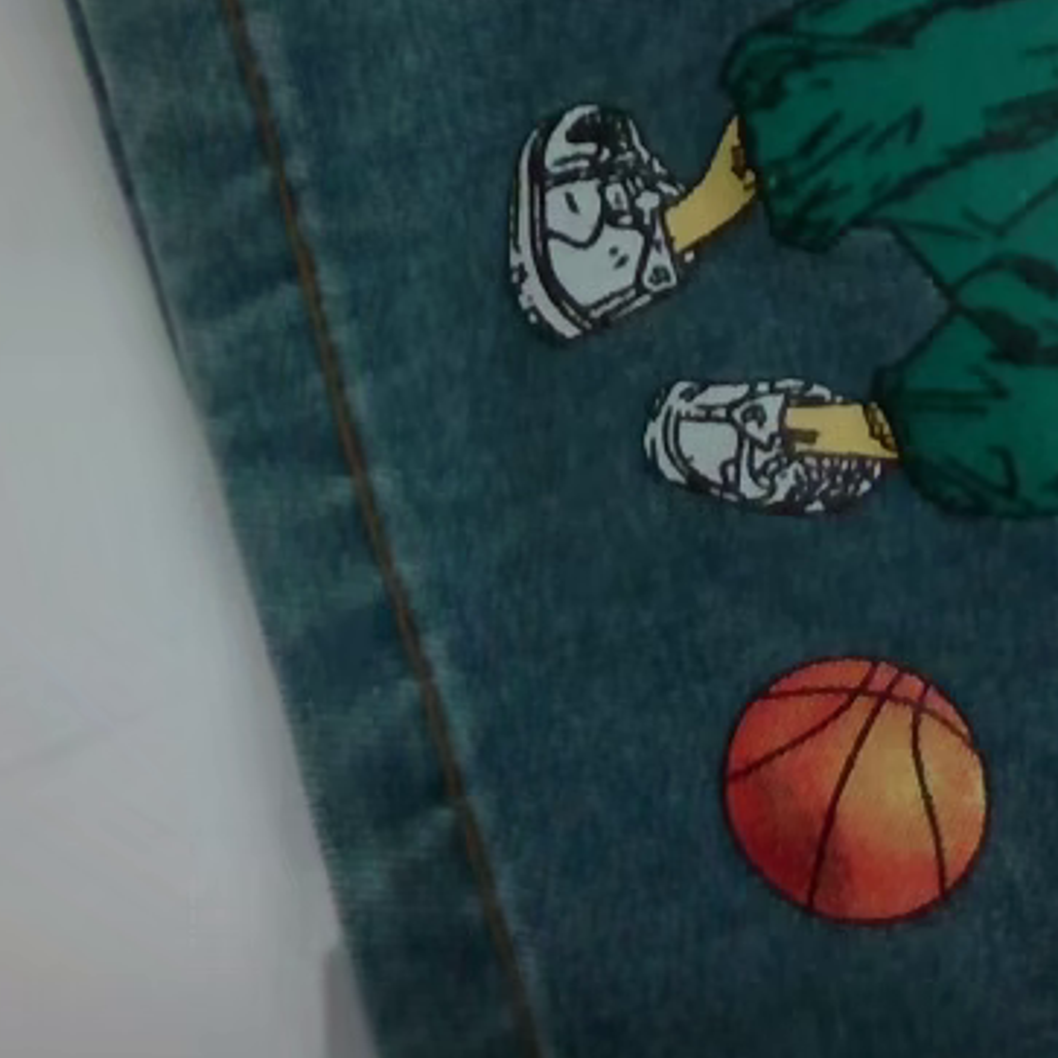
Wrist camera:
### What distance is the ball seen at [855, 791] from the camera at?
0.190 m.

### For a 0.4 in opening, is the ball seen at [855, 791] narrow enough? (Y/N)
N.

